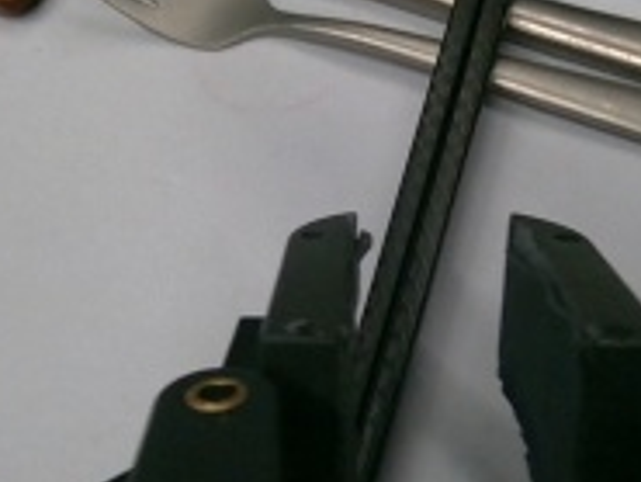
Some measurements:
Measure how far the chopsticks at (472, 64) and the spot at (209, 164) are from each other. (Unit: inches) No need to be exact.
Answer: 2 in
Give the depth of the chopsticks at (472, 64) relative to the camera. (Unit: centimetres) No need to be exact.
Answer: 15 cm
